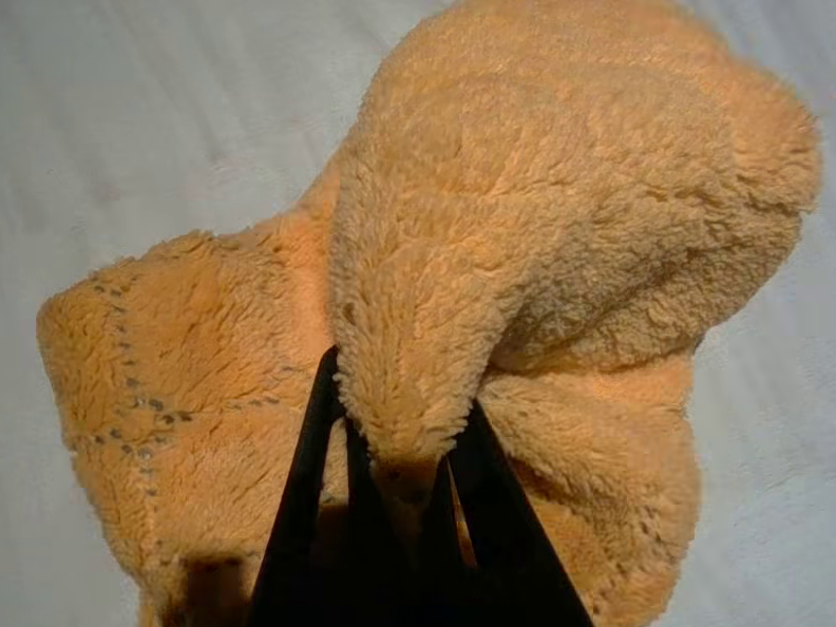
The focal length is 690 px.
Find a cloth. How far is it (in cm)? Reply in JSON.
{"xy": [544, 209], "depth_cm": 9.6}
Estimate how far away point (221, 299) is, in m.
0.137
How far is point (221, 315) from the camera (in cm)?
13.6
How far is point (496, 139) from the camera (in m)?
0.096
